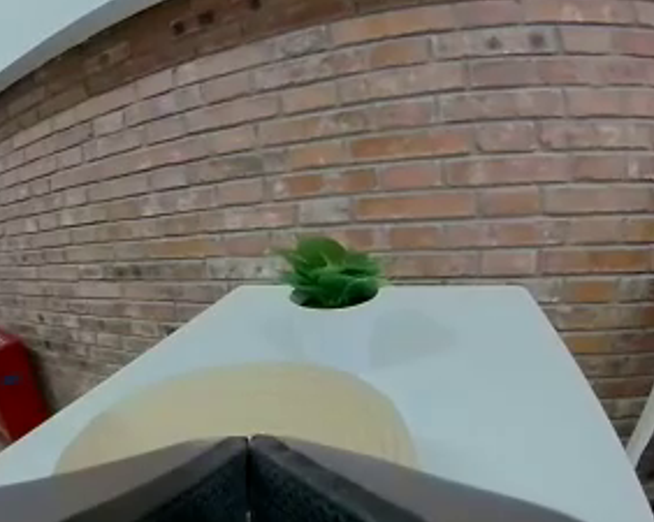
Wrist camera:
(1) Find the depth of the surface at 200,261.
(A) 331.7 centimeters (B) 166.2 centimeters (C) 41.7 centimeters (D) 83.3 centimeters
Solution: (D)
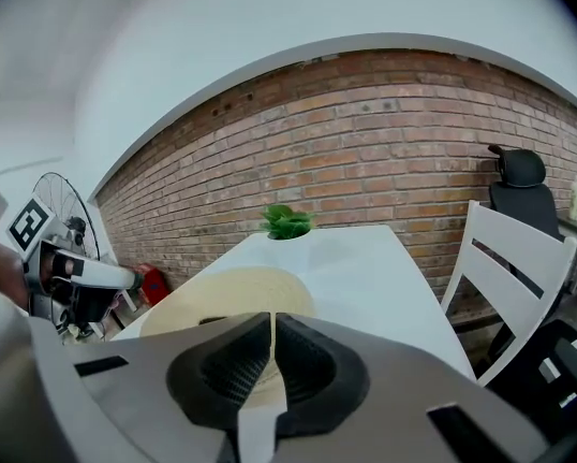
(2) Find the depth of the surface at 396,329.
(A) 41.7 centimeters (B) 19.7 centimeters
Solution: (B)
